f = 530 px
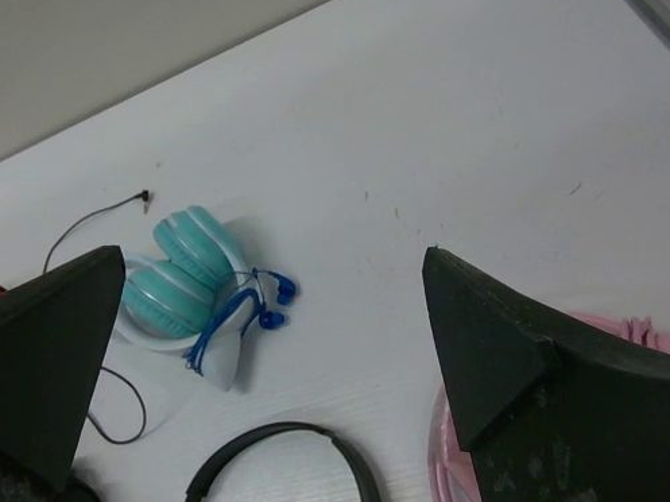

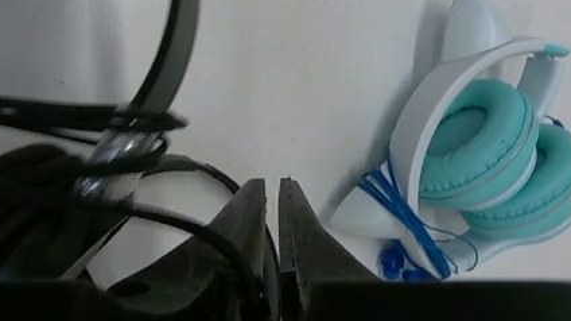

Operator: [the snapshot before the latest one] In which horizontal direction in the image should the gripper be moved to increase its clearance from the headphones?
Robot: right
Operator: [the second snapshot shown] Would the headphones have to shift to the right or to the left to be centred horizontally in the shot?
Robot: left
